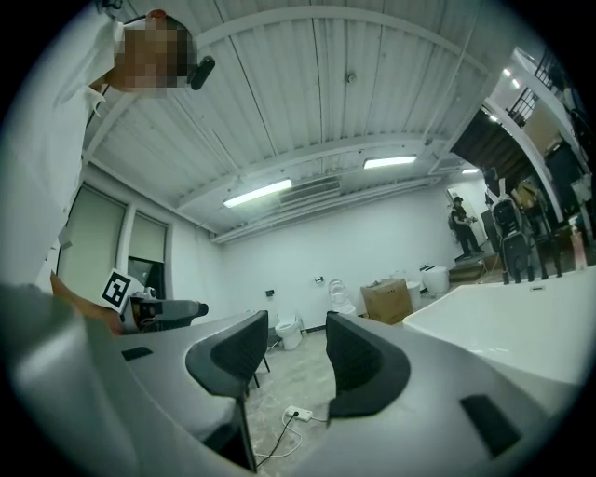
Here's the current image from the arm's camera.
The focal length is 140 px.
Input: In the actual world, pixel x=417, y=214 is how far from pixel x=393, y=169?
Output: 1.40 m
Input: camera to pixel x=282, y=114 distance pls
Output: 1.35 m
Input: Give an estimate of the distance between pixel x=262, y=179 and pixel x=395, y=245.
Output: 3.18 m
